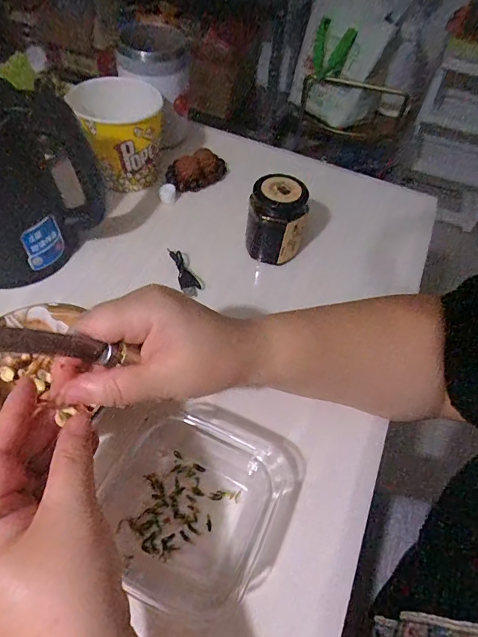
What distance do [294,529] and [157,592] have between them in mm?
111

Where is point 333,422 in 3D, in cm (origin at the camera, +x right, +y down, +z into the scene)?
(8.5, 9.2, 36.7)

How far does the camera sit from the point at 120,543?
300 millimetres

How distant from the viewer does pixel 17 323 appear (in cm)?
34.5

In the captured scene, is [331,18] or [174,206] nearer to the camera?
[331,18]

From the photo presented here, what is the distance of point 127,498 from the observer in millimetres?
320

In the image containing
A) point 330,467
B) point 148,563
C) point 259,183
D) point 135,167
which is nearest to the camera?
point 148,563

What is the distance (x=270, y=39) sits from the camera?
0.461m

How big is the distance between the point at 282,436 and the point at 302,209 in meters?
0.236

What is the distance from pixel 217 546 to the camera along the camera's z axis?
1.013 feet

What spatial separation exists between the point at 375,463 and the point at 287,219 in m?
0.254

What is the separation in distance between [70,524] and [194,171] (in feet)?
1.545

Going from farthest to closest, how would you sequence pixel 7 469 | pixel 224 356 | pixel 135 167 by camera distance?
1. pixel 135 167
2. pixel 224 356
3. pixel 7 469

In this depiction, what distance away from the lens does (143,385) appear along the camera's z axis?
0.804 ft

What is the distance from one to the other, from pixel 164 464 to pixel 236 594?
10.7cm

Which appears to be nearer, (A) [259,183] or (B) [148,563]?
(B) [148,563]

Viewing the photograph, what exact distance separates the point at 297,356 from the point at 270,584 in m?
0.168

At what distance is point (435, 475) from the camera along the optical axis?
0.491m

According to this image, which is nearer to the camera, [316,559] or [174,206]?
[316,559]

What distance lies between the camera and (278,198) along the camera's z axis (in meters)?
0.427

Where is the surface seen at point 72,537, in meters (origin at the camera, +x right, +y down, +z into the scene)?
(-0.080, 0.105, 0.198)

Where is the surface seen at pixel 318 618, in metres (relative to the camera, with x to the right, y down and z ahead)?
(0.057, 0.214, 0.293)

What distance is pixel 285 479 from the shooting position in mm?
342
